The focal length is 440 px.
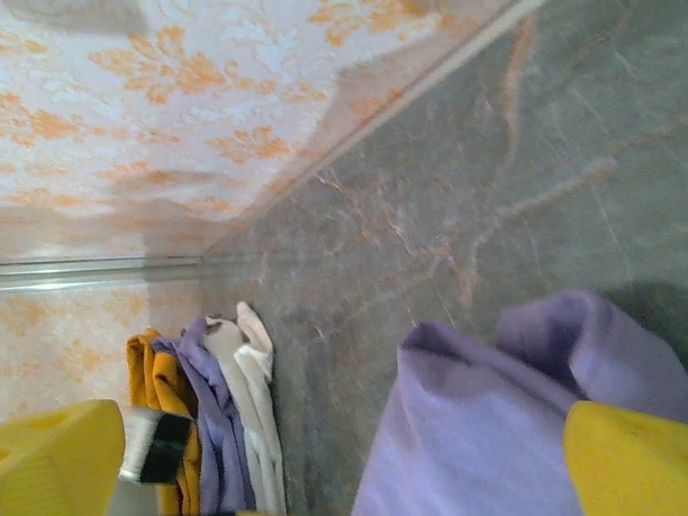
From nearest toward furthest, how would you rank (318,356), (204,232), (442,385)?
(442,385)
(318,356)
(204,232)

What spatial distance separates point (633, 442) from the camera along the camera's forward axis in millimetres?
73

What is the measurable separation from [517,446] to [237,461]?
297 millimetres

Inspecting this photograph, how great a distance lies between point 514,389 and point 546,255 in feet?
0.16

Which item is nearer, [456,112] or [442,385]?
[442,385]

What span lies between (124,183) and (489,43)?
0.27 m

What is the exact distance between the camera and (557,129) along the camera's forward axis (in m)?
0.14

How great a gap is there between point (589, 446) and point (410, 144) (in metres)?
0.14

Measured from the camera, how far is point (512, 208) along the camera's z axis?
0.15m

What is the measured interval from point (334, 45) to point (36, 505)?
17.9 cm

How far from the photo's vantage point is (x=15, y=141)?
239 millimetres

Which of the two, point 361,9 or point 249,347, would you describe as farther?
point 249,347

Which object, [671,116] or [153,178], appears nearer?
[671,116]

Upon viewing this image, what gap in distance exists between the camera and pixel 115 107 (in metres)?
0.21

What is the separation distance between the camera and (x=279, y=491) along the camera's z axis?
1.158 ft

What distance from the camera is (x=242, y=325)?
390 millimetres

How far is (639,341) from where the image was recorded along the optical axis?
0.10 metres

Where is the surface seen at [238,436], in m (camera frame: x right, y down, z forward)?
(-0.087, 0.147, 0.360)

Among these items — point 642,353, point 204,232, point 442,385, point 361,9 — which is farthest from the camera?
point 204,232

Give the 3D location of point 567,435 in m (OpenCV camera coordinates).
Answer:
(0.047, 0.038, 0.093)

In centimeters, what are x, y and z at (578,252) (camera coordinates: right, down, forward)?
(7.0, -0.2, 13.2)

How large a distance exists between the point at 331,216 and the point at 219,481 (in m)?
0.24

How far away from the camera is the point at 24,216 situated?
37.8 centimetres
